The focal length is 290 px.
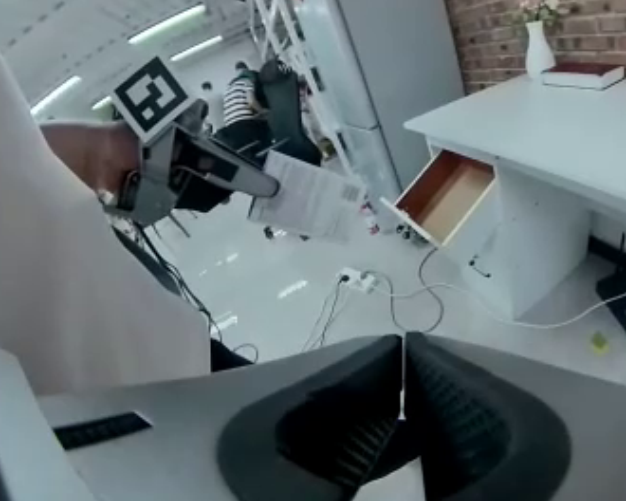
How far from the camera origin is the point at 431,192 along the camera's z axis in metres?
0.949

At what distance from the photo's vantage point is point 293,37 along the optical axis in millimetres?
1385

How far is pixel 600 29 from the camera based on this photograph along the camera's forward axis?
1.397 feet

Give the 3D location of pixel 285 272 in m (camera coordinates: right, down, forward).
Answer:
(-0.187, 0.148, 2.032)

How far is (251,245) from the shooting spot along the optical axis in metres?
2.568

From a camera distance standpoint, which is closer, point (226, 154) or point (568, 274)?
point (226, 154)

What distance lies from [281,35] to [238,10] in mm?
3116

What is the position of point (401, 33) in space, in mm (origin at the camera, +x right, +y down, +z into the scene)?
(340, -943, 981)

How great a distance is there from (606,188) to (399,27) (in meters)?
1.128

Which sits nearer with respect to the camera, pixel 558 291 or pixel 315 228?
pixel 315 228

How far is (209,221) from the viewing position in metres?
3.602

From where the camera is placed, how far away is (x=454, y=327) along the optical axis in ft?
3.658

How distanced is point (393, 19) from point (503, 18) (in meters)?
0.487

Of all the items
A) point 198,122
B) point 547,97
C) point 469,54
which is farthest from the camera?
point 469,54

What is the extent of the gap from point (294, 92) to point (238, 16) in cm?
389.6

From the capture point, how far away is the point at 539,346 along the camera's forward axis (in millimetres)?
843

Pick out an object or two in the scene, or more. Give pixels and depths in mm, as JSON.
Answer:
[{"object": "box", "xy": [312, 198], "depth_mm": 357}]

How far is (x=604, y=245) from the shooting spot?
0.823 meters
